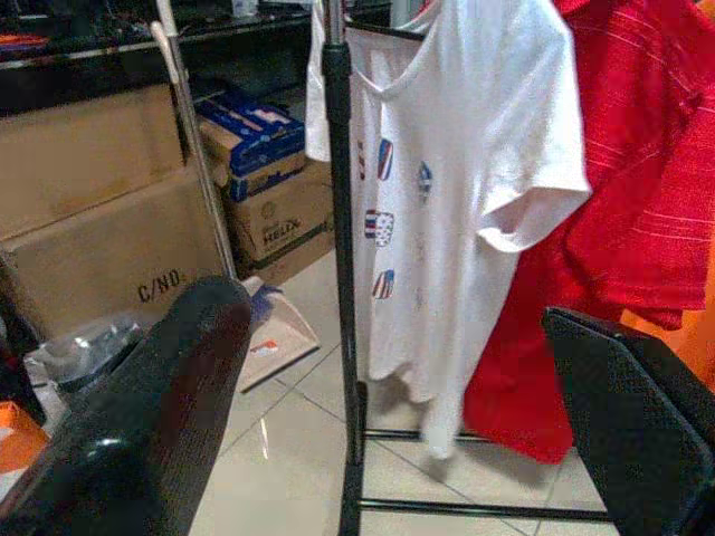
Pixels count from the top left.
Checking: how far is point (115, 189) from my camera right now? 99.6 cm
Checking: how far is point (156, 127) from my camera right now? 102.1 cm
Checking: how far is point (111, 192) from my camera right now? 98.9 cm
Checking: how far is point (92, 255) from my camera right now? 94.7 cm
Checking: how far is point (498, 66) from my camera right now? 37.8 cm
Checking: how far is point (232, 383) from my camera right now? 9.2 cm
